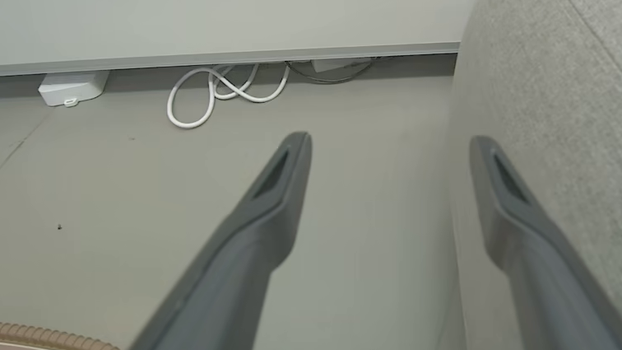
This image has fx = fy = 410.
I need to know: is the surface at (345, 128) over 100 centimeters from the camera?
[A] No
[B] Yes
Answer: [A] No
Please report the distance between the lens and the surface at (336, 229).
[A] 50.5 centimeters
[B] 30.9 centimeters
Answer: [A] 50.5 centimeters
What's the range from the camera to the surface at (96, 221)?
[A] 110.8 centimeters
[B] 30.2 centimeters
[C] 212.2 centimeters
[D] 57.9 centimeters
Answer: [D] 57.9 centimeters
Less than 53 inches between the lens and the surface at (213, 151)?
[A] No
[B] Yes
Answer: [B] Yes
